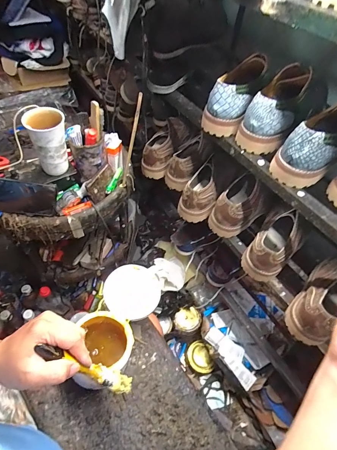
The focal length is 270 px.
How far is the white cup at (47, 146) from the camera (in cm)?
64.6
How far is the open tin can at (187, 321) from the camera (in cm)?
100.3
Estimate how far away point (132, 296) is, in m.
0.521
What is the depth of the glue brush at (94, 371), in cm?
36.1
